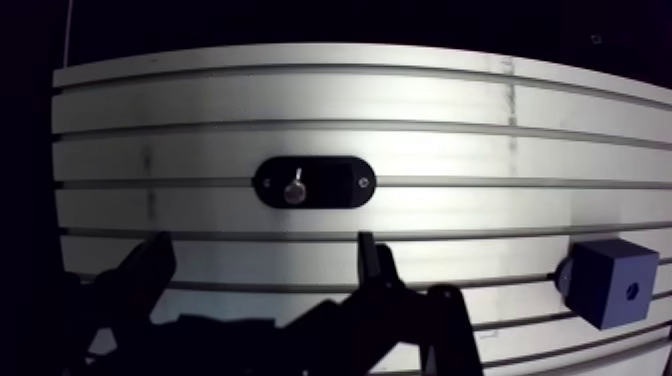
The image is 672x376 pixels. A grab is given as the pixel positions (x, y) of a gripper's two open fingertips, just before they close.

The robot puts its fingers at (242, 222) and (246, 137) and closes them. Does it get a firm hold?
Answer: No

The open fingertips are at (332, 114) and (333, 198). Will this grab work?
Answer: No

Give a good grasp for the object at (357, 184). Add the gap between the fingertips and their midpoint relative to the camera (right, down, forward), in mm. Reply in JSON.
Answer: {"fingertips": [[306, 133], [331, 230]], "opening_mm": 87, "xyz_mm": [-11, -14, 332]}

